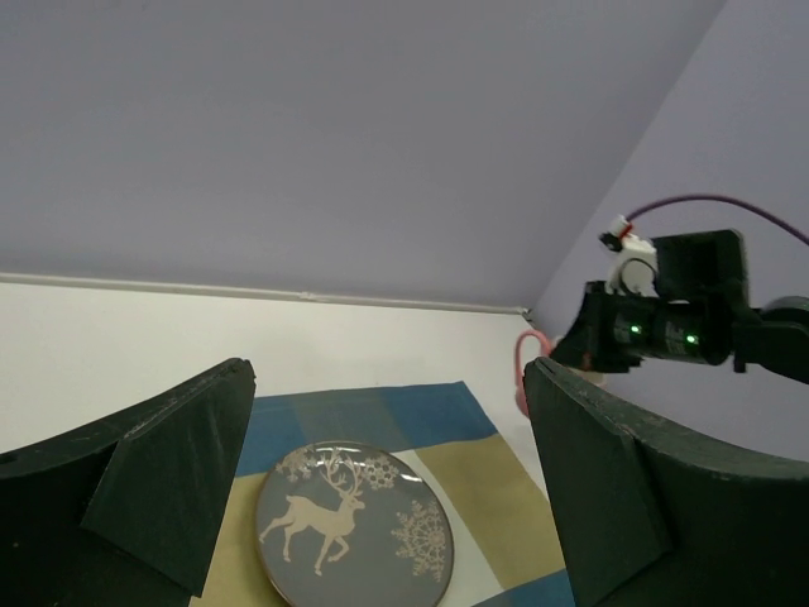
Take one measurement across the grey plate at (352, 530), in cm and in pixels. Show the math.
True size ≈ 20.9 cm
Edge pixels: (255, 524), (448, 524)
Size in pixels = 448 - 255 = 193 px
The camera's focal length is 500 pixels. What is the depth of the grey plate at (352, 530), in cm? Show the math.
Depth = focal length × true size / size in pixels = 500 × 20.9 / 193 = 54.1 cm
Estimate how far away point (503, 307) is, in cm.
109.0
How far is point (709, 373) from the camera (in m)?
0.825
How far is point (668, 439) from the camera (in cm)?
8.2
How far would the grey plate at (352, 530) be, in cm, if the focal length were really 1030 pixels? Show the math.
Depth = focal length × true size / size in pixels = 1030 × 20.9 / 193 = 111.5 cm
